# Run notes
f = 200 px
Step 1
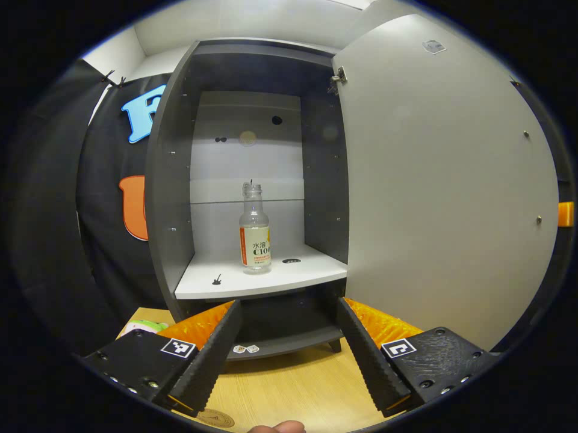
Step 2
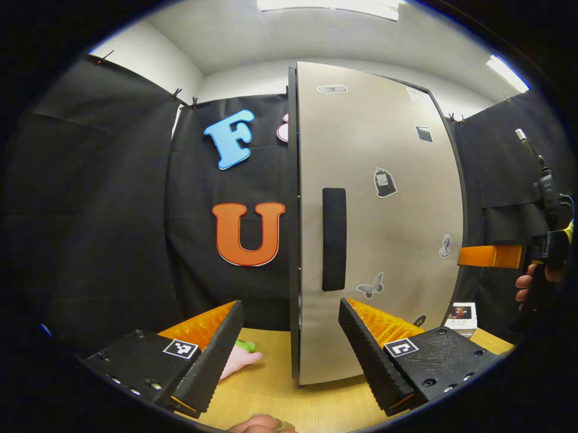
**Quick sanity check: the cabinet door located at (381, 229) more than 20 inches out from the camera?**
no

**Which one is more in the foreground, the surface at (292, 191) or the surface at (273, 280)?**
the surface at (292, 191)

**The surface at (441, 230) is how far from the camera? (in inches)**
11.4 inches

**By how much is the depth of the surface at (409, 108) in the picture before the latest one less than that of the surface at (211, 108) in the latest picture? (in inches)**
24.9 inches

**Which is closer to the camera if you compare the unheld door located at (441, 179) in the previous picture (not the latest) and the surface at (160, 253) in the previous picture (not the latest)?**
the unheld door located at (441, 179) in the previous picture (not the latest)

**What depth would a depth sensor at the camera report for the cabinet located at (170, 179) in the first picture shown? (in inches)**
12.4 inches

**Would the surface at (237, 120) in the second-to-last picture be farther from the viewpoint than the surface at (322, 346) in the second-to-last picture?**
yes

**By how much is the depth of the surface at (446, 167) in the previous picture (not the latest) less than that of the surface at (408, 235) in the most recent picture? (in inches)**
4.6 inches

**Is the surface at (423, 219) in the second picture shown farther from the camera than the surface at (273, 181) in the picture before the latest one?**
no

